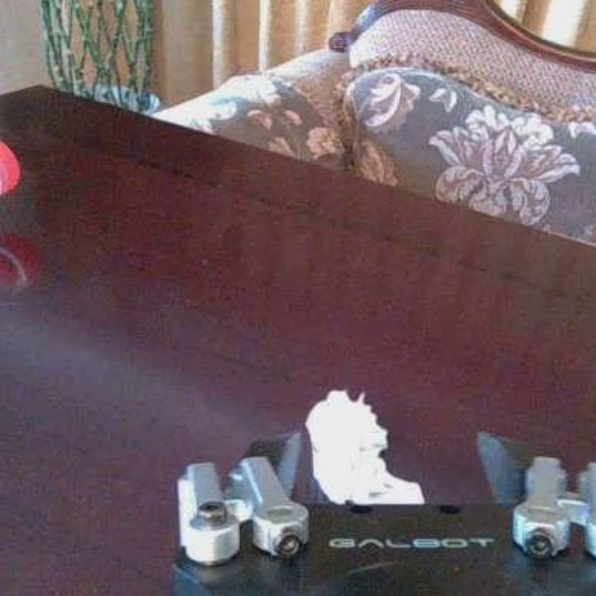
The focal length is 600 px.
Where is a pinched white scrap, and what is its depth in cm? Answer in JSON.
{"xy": [346, 432], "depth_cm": 23.6}
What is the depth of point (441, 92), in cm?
129.3
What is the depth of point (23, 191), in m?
0.38
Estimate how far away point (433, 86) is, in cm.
129.6
